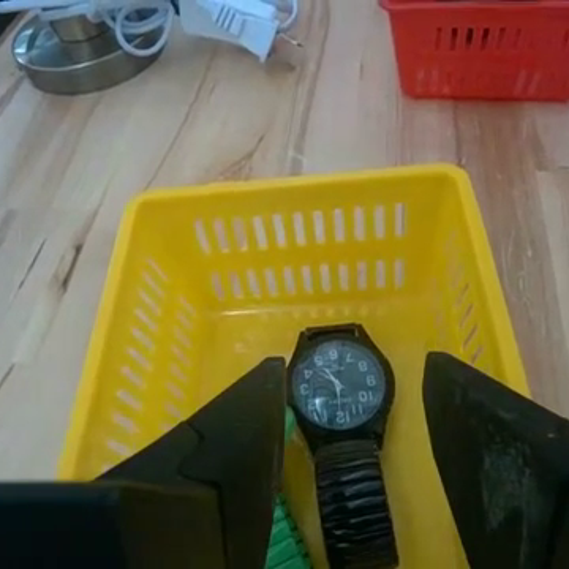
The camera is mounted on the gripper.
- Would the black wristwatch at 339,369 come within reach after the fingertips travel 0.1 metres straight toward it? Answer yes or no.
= yes
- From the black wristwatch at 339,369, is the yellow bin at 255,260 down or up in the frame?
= up
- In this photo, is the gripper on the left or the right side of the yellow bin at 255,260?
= right
